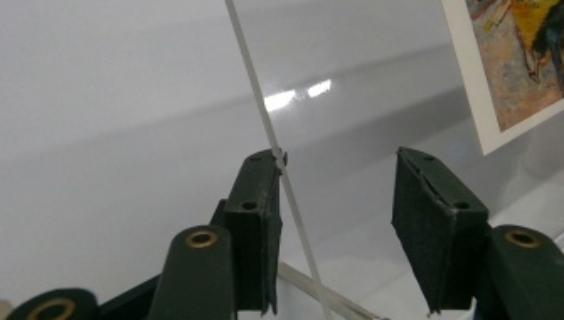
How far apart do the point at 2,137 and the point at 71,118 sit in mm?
32

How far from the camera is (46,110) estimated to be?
8.24 inches

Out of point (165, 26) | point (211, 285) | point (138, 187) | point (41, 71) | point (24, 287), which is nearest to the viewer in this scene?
point (211, 285)

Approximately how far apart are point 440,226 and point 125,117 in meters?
0.186

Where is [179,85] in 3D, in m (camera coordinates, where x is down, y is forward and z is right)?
(-0.048, 0.236, -0.065)

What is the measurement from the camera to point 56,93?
0.218 meters

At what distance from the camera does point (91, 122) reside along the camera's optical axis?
0.208 m

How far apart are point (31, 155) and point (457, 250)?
0.200 meters

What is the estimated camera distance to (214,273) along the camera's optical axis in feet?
0.218

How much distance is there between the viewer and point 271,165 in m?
0.110

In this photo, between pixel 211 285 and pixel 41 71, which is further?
pixel 41 71

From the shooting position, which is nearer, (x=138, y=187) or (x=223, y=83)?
(x=138, y=187)

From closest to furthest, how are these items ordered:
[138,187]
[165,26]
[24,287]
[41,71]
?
[24,287], [138,187], [41,71], [165,26]

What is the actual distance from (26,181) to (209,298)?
16.3 centimetres

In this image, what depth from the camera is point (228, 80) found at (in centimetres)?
24.5

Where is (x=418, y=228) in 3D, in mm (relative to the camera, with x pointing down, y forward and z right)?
(18, 94, 36)

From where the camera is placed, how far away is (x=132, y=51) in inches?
9.88

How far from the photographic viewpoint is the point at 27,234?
0.163m

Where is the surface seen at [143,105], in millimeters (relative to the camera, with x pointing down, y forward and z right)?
(-33, 221, -82)

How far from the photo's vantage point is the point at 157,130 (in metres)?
0.210

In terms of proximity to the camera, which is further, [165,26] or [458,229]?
[165,26]

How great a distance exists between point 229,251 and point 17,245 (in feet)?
0.443
